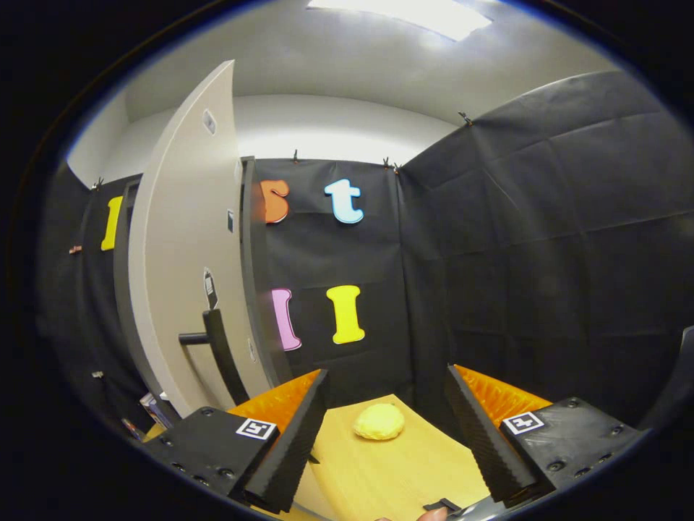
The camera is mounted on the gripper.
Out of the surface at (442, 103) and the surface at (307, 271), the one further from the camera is the surface at (442, 103).
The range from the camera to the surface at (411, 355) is 987 mm.
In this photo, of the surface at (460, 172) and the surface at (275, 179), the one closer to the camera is the surface at (460, 172).
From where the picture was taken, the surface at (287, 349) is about 844 mm away.
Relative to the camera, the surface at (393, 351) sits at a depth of 969 mm.
